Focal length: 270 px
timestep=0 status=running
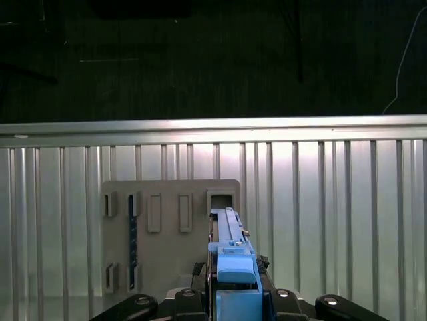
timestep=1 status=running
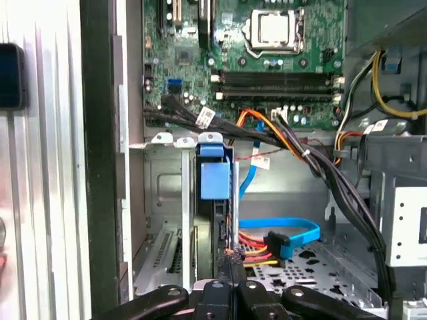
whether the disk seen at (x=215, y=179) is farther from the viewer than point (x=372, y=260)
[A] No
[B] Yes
[A] No
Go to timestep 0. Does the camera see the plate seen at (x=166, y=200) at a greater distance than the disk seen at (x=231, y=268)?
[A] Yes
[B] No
[A] Yes
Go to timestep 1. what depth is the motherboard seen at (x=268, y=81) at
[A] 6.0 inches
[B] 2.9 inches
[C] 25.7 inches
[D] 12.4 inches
[D] 12.4 inches
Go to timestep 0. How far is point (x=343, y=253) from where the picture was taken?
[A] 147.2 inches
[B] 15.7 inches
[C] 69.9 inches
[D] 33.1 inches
[B] 15.7 inches
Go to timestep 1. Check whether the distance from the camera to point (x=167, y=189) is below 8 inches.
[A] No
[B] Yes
[A] No
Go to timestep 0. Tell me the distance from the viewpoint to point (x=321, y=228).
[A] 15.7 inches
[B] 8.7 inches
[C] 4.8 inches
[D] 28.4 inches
[A] 15.7 inches
